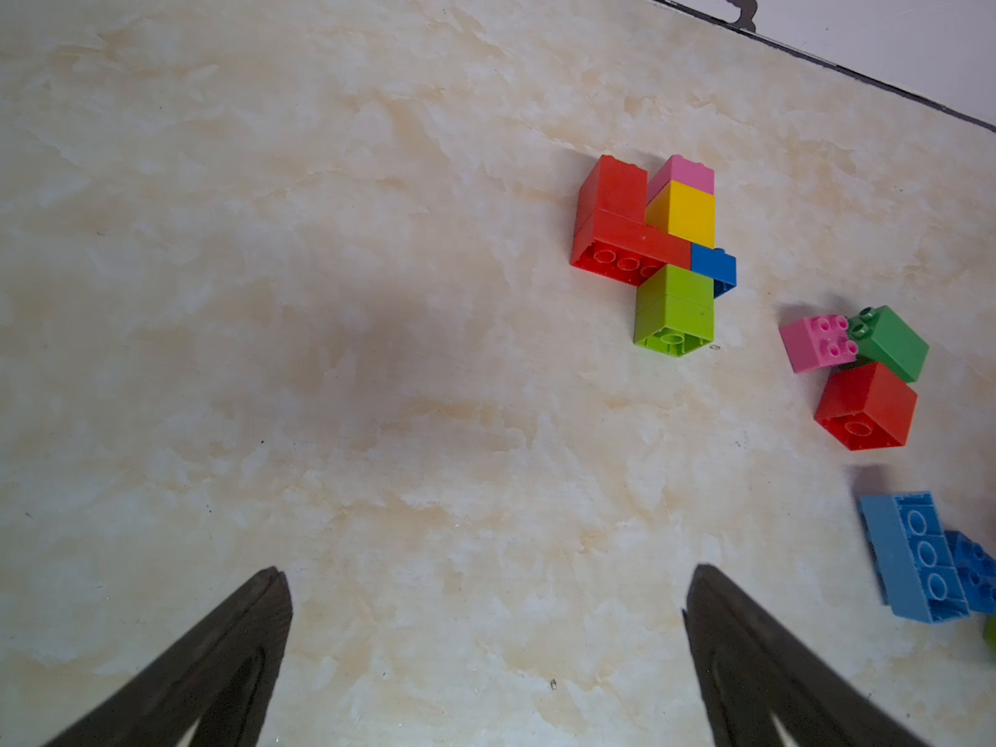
<question>From the viewpoint of someone looking back toward the camera, is the pink brick seen at column 819, row 346 on their right or left?
a. right
b. left</question>
<answer>b</answer>
<question>If the green brick seen at column 889, row 343 is the target, which direction of camera turn would correct the aim, left or right?
a. right
b. left</question>
<answer>a</answer>
